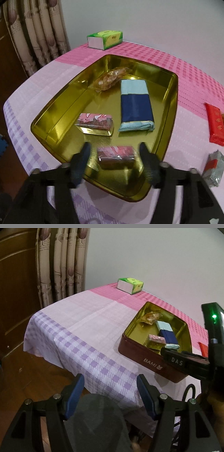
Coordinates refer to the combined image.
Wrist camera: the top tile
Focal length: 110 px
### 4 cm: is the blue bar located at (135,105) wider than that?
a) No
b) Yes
b

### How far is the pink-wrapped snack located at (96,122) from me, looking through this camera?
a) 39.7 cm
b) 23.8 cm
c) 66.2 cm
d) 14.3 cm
d

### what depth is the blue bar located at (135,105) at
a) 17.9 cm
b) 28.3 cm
a

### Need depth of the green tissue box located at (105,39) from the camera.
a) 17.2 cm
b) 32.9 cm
b

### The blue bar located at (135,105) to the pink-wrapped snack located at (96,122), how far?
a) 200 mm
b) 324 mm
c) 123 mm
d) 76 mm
d

